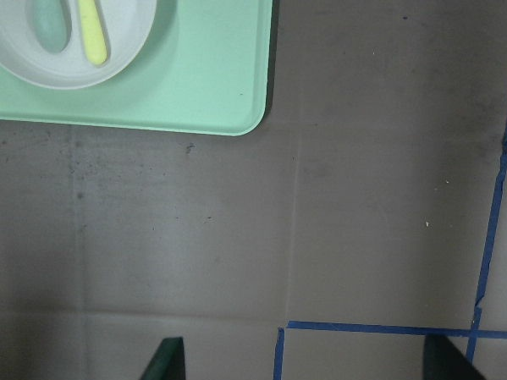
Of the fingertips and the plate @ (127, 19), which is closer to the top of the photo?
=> the plate @ (127, 19)
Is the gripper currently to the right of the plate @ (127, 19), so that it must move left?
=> yes
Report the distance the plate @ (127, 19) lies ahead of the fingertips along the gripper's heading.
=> around 10.7 inches
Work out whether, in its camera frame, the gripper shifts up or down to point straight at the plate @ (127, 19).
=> up
